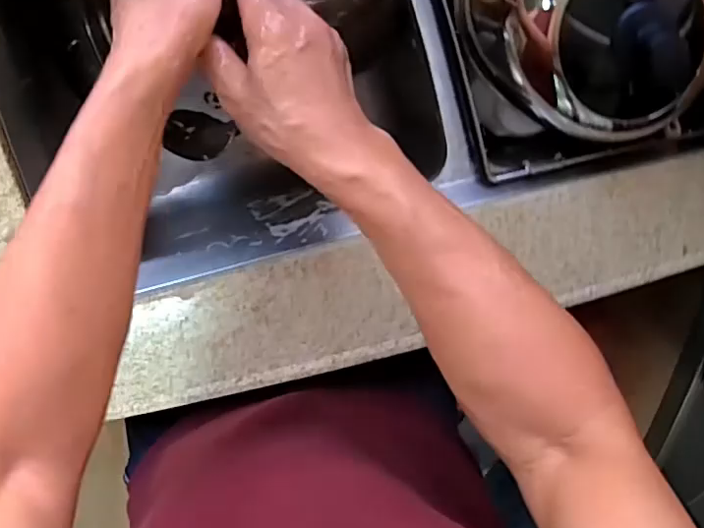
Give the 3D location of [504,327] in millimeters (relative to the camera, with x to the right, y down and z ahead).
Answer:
(84, 33, 322)

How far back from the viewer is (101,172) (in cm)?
27.7

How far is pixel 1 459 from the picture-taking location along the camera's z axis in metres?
0.245

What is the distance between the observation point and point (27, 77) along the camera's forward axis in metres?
0.496

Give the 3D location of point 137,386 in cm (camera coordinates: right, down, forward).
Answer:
(-19.8, 11.5, 53.5)

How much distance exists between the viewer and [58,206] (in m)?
0.269

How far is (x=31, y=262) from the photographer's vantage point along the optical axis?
0.261 m

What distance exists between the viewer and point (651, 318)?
40.28 inches

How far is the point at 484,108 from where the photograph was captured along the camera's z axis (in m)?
0.569

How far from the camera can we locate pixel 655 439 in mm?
750

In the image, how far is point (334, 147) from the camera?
0.332 metres
